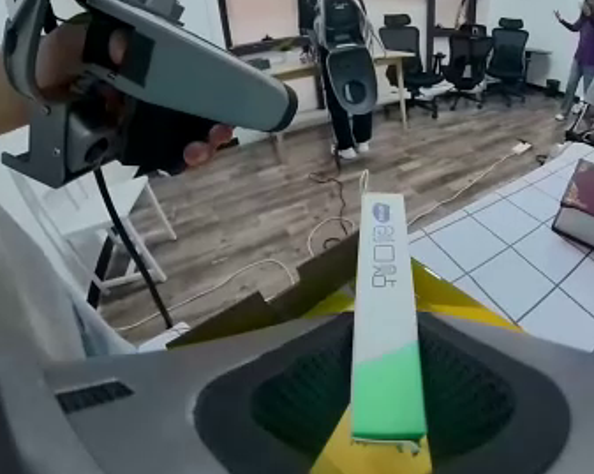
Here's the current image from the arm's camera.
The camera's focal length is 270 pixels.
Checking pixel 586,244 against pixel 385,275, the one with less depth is pixel 385,275.
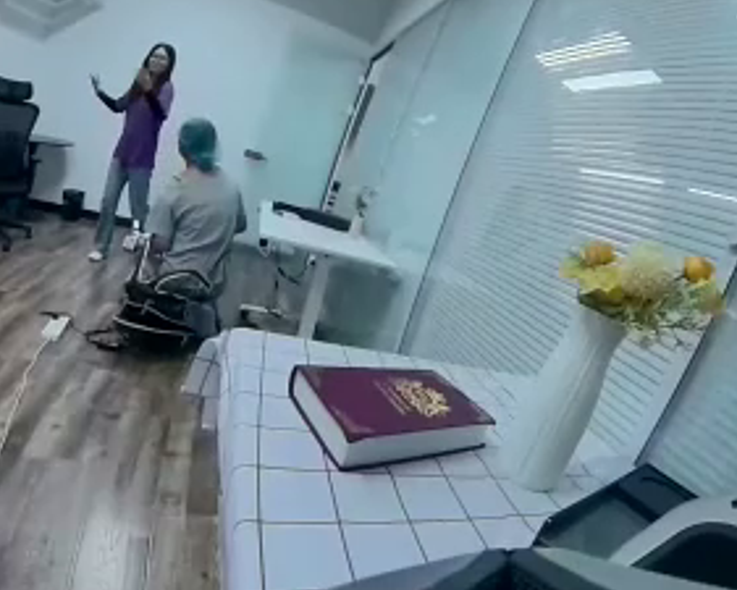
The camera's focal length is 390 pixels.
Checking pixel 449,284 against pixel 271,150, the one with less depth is pixel 449,284.
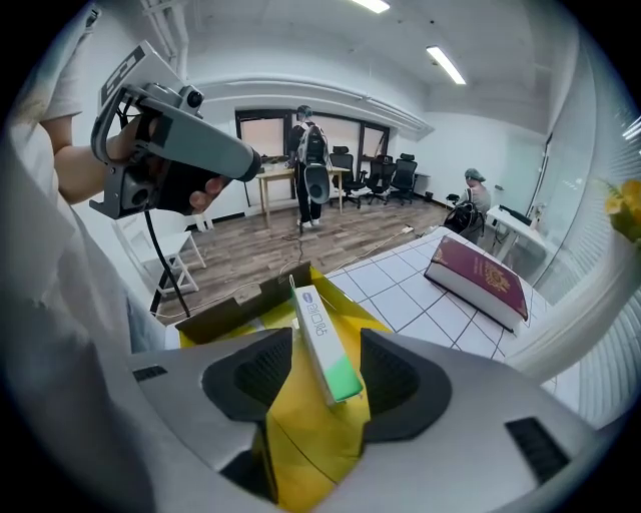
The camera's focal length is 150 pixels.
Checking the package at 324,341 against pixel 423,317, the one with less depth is the package at 324,341.
